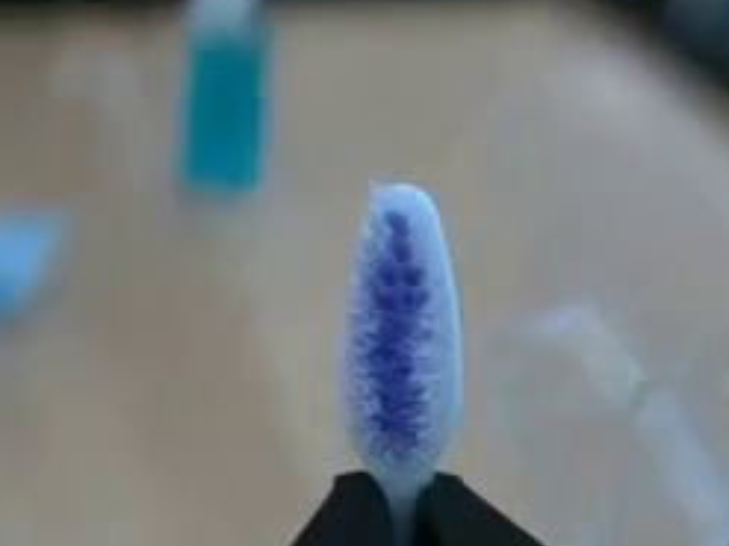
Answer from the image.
### In this picture, how far from the camera is the surface at x=75, y=69 (millimetres)? Tell me briefly.
About 500 mm.

### Which object lies further away from the lens, the surface at x=278, y=538 or the surface at x=60, y=172? Answer in a sentence.
The surface at x=60, y=172 is further.

### What distance is there between the surface at x=113, y=51 and the surface at x=479, y=146 (millimetres)? Tell me briefly.
206 mm or so.

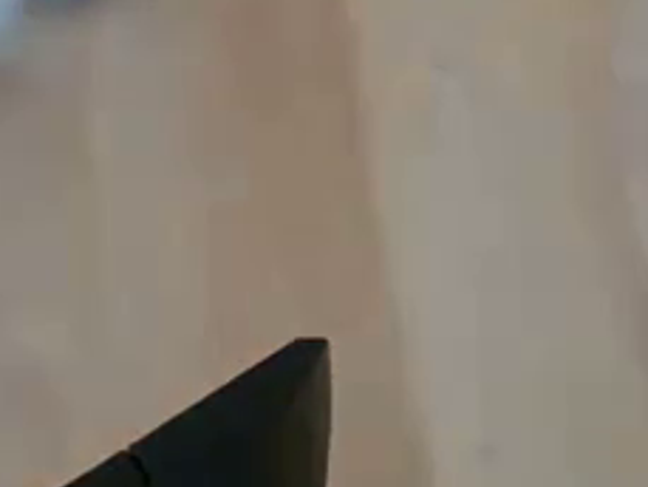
### In this picture, how far from the camera is the surface at x=188, y=256 (millimetres)? Tell me briefly.
About 230 mm.

### Which object lies further away from the lens, the surface at x=267, y=423 or the surface at x=72, y=24? Answer in a sentence.
The surface at x=72, y=24 is further.

### What distance is there between the surface at x=490, y=242 and the surface at x=165, y=310 (millimetres)? Tell me briefly.
79 mm or so.

